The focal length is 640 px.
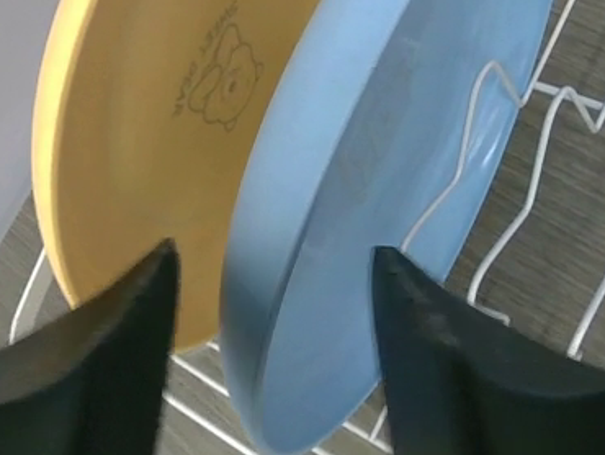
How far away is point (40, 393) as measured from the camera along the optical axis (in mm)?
65

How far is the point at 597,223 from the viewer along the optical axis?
280 millimetres

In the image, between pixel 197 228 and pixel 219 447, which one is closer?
pixel 197 228

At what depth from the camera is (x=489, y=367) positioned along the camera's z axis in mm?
78

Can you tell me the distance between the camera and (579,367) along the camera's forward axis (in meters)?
0.079

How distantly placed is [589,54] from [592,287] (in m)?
0.103

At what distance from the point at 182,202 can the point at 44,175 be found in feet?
0.214

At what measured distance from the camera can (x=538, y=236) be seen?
0.943 ft

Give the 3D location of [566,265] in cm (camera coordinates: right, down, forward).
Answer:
(11.5, 1.7, 28.3)

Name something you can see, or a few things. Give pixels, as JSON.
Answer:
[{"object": "blue plate", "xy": [407, 113]}, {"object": "yellow plate", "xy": [177, 63]}]

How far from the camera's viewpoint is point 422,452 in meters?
0.095

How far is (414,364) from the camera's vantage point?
100 mm

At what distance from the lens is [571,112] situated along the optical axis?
0.285 m

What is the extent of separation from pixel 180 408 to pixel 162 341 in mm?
231

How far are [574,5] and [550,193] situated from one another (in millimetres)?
87

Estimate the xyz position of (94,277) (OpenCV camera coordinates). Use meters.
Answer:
(-0.056, 0.013, 0.174)

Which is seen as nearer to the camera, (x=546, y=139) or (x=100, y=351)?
(x=100, y=351)

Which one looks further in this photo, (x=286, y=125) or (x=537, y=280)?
(x=537, y=280)
